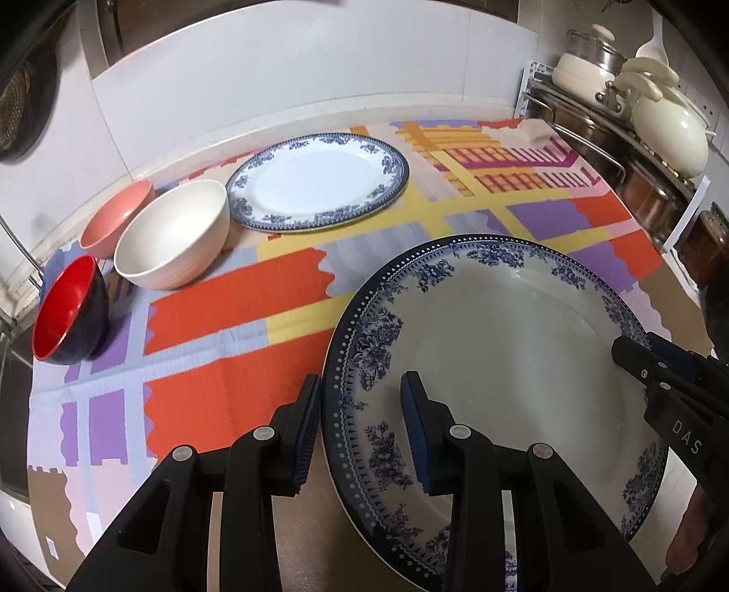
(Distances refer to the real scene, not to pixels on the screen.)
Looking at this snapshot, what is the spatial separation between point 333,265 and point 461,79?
433 millimetres

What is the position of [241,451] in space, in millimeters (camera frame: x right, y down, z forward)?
(-34, 41, 68)

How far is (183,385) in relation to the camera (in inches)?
6.82

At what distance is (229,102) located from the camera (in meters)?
0.28

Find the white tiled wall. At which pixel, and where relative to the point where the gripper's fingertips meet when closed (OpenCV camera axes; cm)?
(273, 77), offset (-12.2, -35.6, 14.3)

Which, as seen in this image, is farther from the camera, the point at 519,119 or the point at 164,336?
the point at 519,119

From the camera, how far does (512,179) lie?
0.996ft

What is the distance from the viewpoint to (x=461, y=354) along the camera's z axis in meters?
0.15

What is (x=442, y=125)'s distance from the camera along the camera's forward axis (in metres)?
0.38

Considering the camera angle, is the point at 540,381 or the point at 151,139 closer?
the point at 540,381

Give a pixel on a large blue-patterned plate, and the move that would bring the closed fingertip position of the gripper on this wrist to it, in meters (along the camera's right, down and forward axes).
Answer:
(501, 345), offset (0.086, -0.012, 0.026)

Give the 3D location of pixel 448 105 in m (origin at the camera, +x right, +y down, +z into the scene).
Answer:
(0.150, -0.353, 0.374)

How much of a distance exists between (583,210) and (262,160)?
1.450 feet

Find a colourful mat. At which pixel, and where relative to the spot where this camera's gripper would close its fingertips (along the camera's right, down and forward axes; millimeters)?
[237, 310], offset (-98, -34, 76)

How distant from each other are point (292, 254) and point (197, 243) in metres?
0.08

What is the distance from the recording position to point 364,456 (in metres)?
0.10

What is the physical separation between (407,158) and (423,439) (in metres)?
0.34

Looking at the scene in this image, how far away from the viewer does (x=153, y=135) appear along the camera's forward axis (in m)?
0.26

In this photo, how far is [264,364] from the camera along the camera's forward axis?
18.2 centimetres

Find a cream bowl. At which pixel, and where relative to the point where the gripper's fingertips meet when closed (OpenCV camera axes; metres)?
(173, 237), offset (-0.203, -0.113, 0.116)

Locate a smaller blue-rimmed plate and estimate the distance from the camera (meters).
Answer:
(318, 181), 0.294 meters

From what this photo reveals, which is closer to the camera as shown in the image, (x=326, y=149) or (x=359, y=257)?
(x=359, y=257)

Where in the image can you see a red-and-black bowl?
(68, 313)
